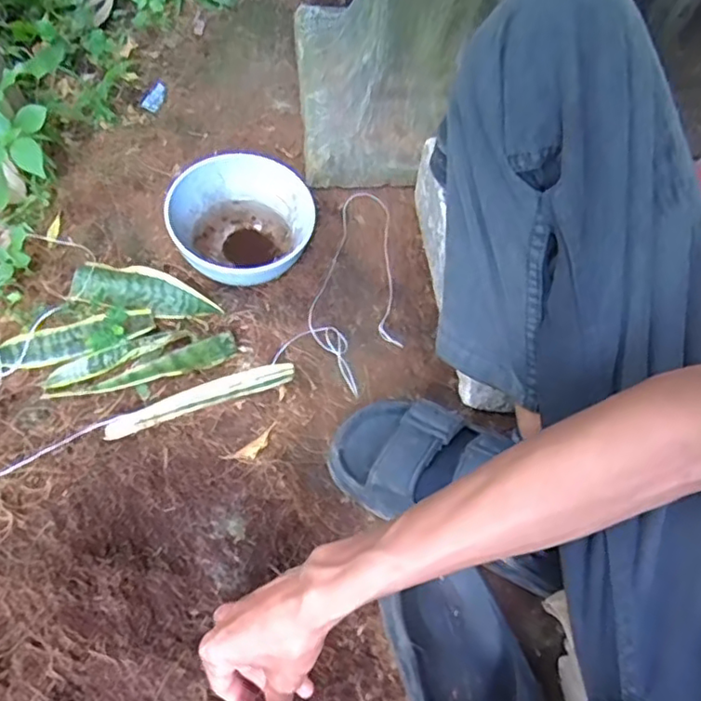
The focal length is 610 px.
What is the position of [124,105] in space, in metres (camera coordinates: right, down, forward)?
(-0.295, -0.319, 0.797)

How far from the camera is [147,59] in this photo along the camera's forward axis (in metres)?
0.855

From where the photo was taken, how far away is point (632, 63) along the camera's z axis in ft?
1.101

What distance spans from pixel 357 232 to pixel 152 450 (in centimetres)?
34.0

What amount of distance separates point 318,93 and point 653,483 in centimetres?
65.7

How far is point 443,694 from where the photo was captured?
0.486 m

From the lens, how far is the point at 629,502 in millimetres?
310

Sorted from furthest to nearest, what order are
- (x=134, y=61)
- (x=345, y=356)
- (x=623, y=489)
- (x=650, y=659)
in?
(x=134, y=61)
(x=345, y=356)
(x=650, y=659)
(x=623, y=489)

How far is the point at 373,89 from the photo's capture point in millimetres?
718

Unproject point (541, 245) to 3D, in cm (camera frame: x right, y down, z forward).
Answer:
(11.6, -6.3, 37.1)

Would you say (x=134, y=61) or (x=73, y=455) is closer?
(x=73, y=455)

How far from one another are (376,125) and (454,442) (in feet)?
1.319

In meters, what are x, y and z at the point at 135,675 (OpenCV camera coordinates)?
(-0.164, 0.247, 0.465)

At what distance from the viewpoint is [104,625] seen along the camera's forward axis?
470 mm

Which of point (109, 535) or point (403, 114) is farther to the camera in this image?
point (403, 114)

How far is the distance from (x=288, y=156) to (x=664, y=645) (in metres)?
0.642

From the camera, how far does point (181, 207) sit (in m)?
0.662

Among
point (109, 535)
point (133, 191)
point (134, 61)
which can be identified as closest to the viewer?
point (109, 535)

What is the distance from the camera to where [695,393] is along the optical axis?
28.3cm

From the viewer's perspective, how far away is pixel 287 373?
0.622 metres

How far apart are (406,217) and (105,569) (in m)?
0.497

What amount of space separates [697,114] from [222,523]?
79.5 cm

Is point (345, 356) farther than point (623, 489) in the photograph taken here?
Yes
